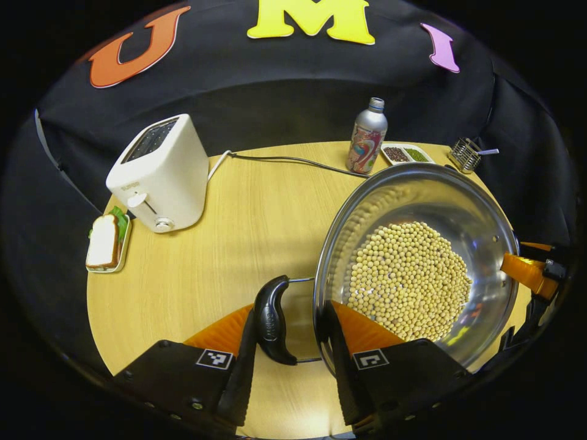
The bench at [251, 220] — depth (inches)? No need to be exact. -> about 11 inches
Work out how far the bench at [251, 220] is from the surface at [183, 99]. Measure in inches. No need to be exact. -> about 13 inches
Check whether the distance from the camera to the surface at [199, 224] is below 7 inches. Return a boolean. -> false
Check whether the surface at [183, 99] lies at a greater depth than the surface at [359, 293]. Return a boolean. -> true
The surface at [345, 153] or the surface at [336, 294], farther from camera? -> the surface at [345, 153]
How far does the camera sit from the surface at [328, 183] (inches)? No need to be exact. -> about 12 inches
Distance between the surface at [336, 294] and the surface at [328, 183] please
Measure in inches. No need to be exact. -> about 8 inches
